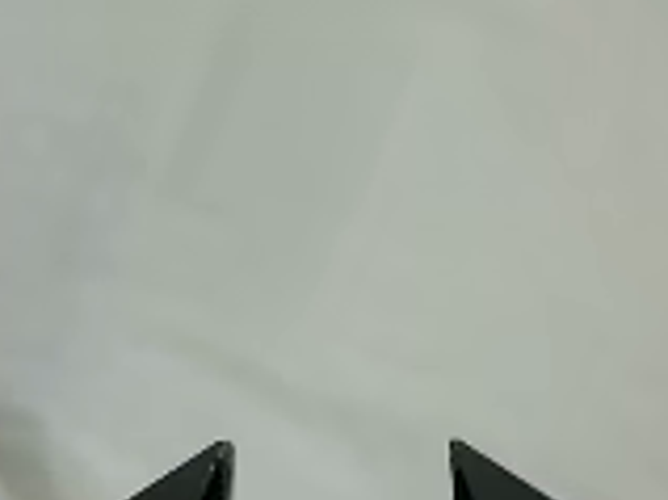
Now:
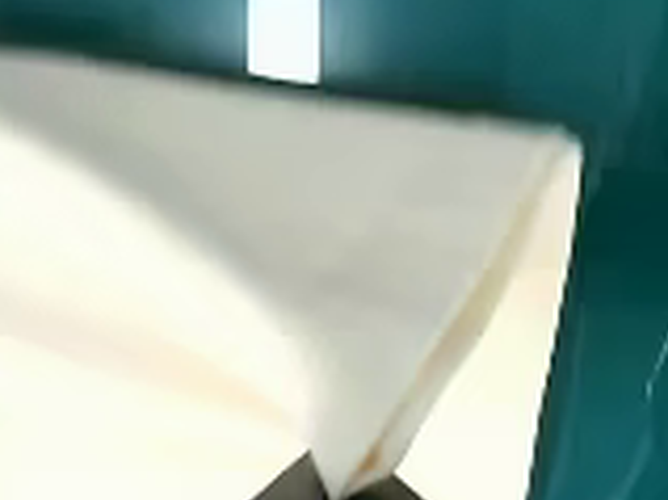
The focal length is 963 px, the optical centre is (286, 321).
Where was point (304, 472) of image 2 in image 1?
on the gripper
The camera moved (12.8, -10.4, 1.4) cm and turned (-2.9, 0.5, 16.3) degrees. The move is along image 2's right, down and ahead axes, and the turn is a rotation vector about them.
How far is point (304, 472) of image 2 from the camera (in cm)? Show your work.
In image 1: it moves with the camera, so can't triangulate
Depth by eye ~ 15.0 cm
